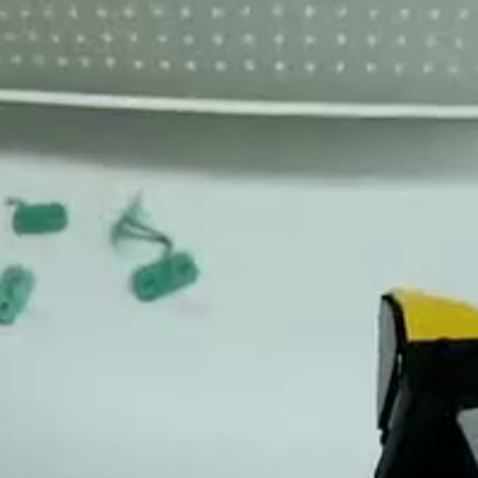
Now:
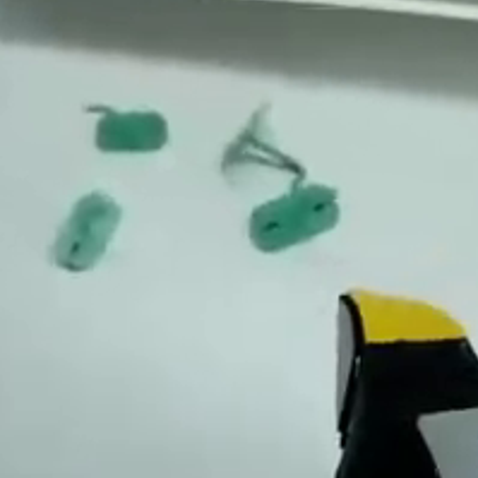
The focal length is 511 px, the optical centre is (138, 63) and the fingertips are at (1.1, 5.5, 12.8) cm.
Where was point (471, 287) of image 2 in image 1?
[310, 322]
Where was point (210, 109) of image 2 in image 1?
[99, 197]
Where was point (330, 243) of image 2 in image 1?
[194, 294]
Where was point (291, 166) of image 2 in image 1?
[162, 240]
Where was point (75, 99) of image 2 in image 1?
out of view
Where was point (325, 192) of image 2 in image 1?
[186, 257]
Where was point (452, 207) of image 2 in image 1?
[293, 263]
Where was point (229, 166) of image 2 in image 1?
[115, 241]
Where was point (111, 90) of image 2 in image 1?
[23, 183]
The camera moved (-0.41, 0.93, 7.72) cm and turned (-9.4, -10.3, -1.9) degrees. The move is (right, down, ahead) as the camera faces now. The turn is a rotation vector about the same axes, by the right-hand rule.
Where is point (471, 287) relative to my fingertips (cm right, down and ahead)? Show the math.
Same point in image 1: (310, 322)
Lens distortion: too large to triangulate
Estimated depth ≈ 17.8 cm
Right of the camera ≈ 15.0 cm
Down from the camera ≈ 10.1 cm
Offset = (right, down, depth) - fingertips = (15.0, 10.1, 17.8) - (1.1, 5.5, 12.8) = (13.9, 4.6, 5.0) cm
Would closing now pinch that exact spot? no
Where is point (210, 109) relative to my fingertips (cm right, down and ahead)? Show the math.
Same point in image 1: (99, 197)
Lens distortion: too large to triangulate
Estimated depth ≈ 31.2 cm
Right of the camera = (x - centre x) * depth / focal length = (210 - 138) * 31.2 / 511 = 4.4 cm
Down from the camera = (y - centre y) * depth / focal length = (109 - 63) * 31.2 / 511 = 2.8 cm
Offset = (right, down, depth) - fingertips = (4.4, 2.8, 31.2) - (1.1, 5.5, 12.8) = (3.3, -2.7, 18.4) cm
Would closing now pinch that exact spot? no
